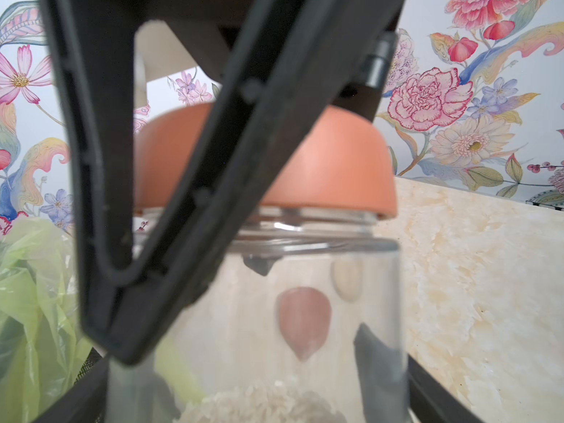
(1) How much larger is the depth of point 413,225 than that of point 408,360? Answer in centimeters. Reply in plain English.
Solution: Along the optical axis, point 413,225 is offset behind point 408,360 by 43.0 cm.
